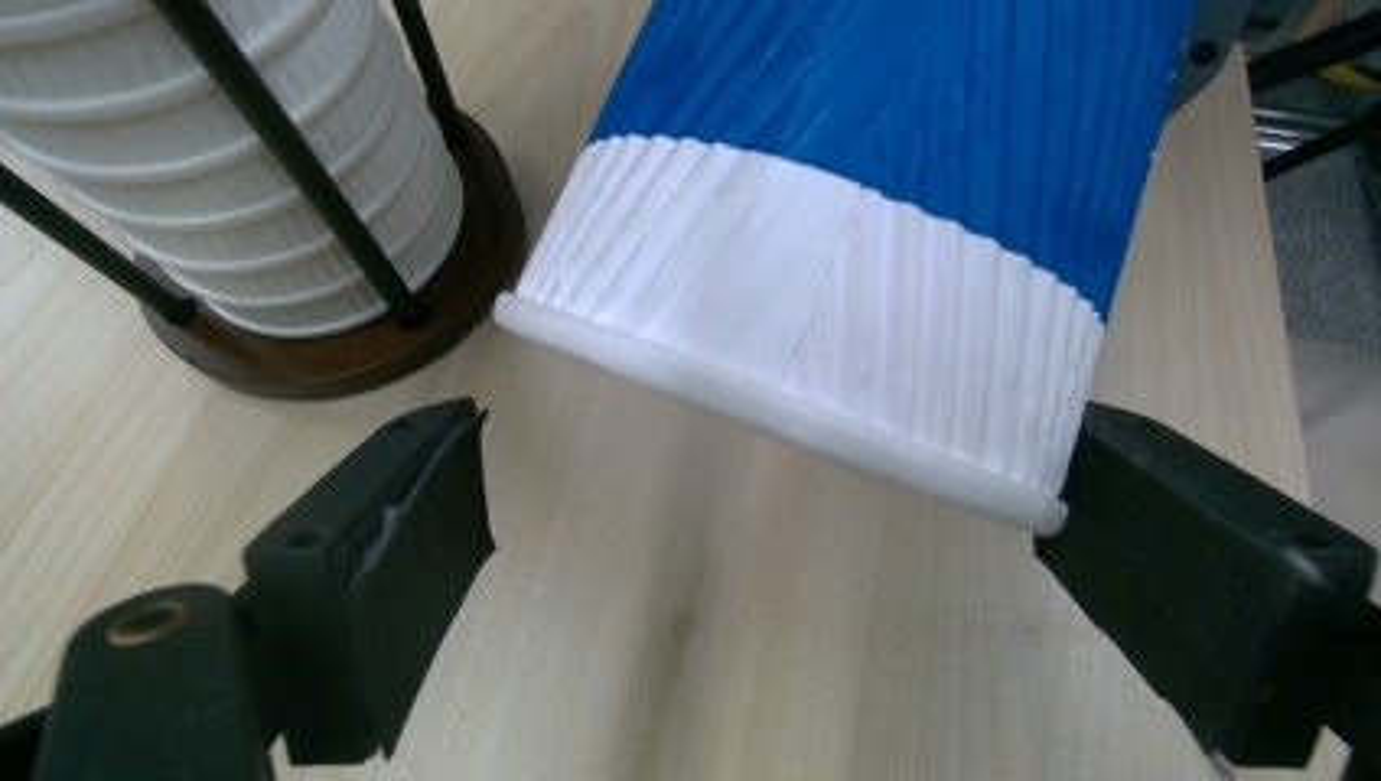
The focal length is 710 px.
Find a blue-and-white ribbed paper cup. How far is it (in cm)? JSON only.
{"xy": [832, 248], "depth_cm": 6.2}
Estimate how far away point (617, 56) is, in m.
0.25
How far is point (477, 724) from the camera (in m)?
0.16
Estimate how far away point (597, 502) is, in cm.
18.0
